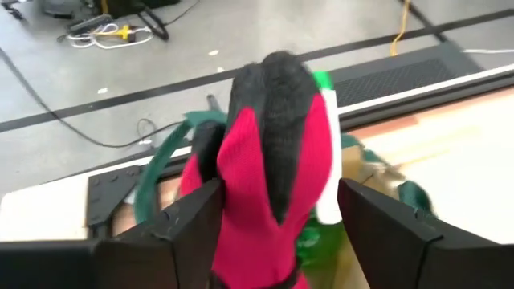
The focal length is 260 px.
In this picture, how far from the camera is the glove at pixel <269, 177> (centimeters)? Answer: 10.4
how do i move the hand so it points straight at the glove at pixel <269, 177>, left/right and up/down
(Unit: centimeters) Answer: 0.6 left; 0.9 up
